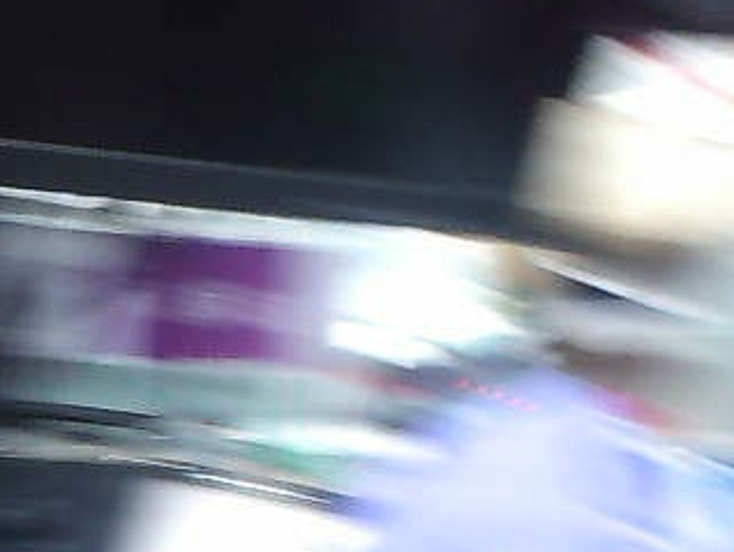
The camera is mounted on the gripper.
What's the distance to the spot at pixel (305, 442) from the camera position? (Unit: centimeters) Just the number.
61.9

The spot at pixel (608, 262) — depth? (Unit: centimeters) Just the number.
67.3

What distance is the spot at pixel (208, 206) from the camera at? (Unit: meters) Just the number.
0.362

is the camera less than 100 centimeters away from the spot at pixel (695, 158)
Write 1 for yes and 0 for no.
1

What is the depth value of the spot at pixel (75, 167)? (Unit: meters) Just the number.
0.360

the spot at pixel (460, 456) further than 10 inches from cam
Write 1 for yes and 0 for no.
1

